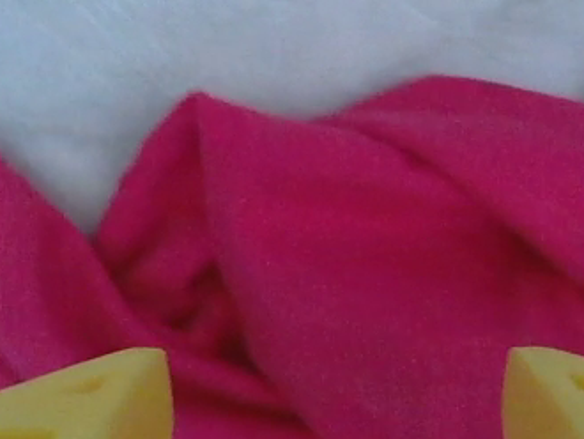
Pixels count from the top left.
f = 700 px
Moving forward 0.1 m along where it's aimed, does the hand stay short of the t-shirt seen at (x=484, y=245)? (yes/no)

no

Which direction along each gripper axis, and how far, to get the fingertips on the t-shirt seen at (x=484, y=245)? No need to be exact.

Shift 4 cm right, 3 cm down and 7 cm forward.

